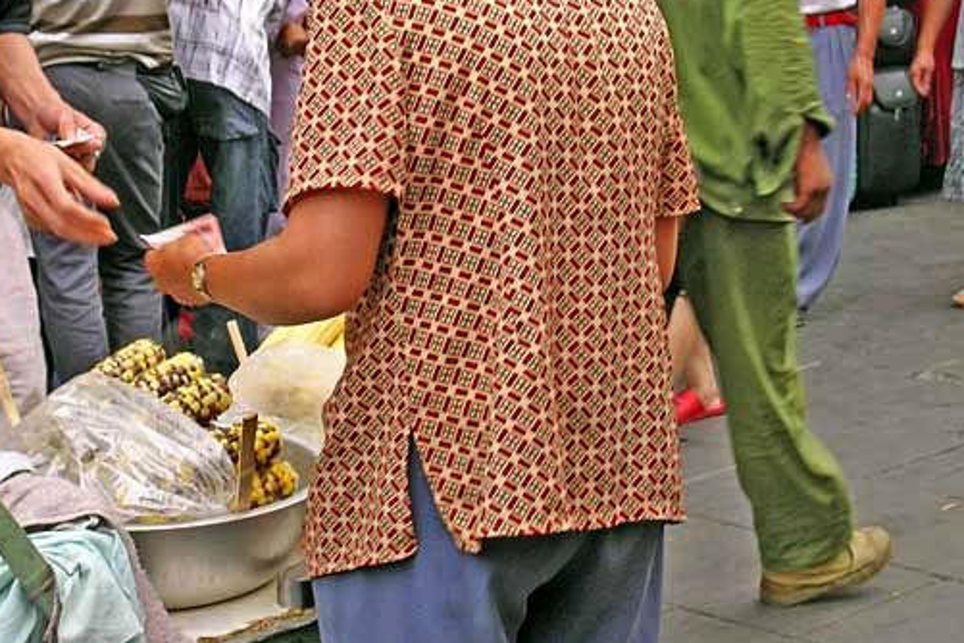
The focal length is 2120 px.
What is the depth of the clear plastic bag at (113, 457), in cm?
313.5
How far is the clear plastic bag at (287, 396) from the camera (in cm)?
358.6
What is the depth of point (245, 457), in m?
3.105
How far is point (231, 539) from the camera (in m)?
3.020
